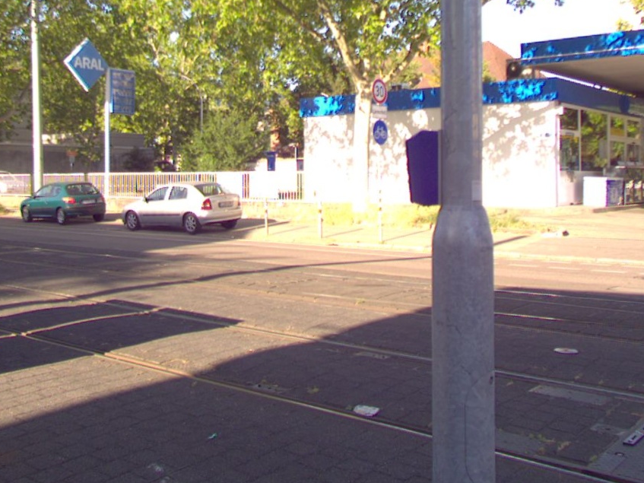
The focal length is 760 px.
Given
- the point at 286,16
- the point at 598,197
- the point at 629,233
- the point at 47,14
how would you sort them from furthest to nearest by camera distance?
1. the point at 47,14
2. the point at 286,16
3. the point at 598,197
4. the point at 629,233

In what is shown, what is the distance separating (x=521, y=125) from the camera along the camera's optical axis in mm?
23772

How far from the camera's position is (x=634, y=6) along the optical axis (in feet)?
173

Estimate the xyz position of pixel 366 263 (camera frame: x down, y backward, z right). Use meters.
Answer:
(0.34, -12.79, 0.71)

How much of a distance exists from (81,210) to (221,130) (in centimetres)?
891

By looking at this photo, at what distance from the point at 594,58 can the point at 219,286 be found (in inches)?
655

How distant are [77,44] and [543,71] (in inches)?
859

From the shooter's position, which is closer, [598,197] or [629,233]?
[629,233]

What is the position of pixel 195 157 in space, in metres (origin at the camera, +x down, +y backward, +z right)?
(-3.89, -35.62, -6.07)

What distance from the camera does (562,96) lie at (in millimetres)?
23300

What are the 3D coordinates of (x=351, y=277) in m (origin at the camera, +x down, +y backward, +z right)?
(0.46, -10.46, 0.38)

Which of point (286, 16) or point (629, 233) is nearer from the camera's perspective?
point (629, 233)

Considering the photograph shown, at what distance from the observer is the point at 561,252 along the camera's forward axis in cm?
1568

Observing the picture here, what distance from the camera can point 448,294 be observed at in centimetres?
902

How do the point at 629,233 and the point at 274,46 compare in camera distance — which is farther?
the point at 274,46

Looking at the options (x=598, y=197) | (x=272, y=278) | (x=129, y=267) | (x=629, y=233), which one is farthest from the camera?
(x=598, y=197)

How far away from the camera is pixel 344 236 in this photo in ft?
64.0

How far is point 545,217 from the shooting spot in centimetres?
2202

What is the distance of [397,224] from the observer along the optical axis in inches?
803

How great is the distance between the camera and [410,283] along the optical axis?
9.88 metres

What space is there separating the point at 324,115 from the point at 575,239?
42.0 ft

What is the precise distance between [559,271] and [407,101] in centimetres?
1452

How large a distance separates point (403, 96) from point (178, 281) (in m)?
17.5
